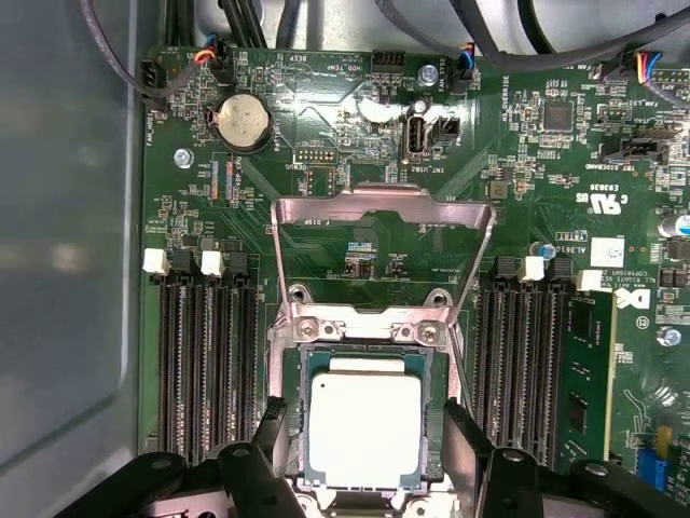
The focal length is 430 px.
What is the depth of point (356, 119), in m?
0.17
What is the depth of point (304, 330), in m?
0.17
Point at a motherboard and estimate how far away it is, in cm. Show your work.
Location: (566, 161)
Edge pixels: (410, 487), (427, 56)
Apparent span = sqrt((427 - 410)^2 + (487 - 56)^2) = 431 px
True span: about 17.0 cm
Depth = focal length * true span / apparent span = 430 * 17.0 / 431 = 17.0 cm
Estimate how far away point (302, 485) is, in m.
0.17
